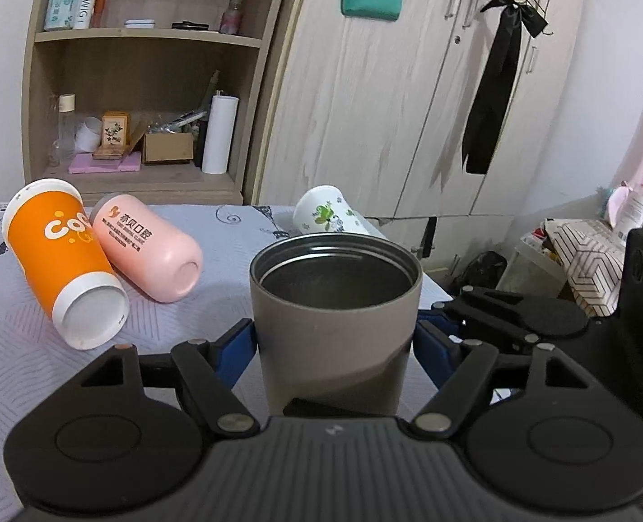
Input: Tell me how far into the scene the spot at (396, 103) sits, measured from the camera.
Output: approximately 664 mm
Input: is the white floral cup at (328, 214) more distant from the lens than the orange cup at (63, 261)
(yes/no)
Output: yes
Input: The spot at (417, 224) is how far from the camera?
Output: approximately 938 mm
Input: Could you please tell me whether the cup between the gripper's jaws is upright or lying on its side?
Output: Upright
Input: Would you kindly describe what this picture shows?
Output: A black gripper holds a metal-rimmed cup over a table with a patterned cloth, where other cups lie on their sides, with wooden shelves and pale cabinet doors behind.
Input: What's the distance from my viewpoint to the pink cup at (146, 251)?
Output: approximately 224 mm
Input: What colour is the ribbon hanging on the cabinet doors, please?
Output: Black
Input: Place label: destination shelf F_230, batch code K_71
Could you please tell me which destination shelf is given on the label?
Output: F_230
